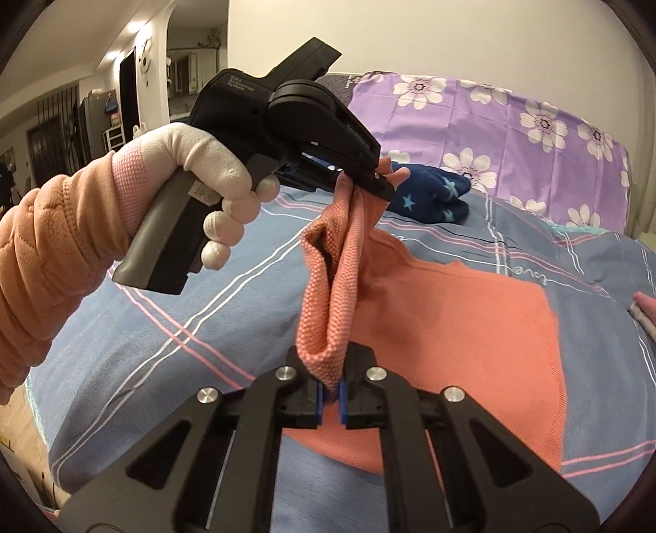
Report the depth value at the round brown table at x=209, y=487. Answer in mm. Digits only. Not in this picture
Estimate the distance that separates the surface at x=362, y=114 and the surface at x=163, y=327. Answer in mm. Digits only. 1127
For this image, determine the depth of the coral cloth at x=472, y=312. Answer in mm. Digits only. 237
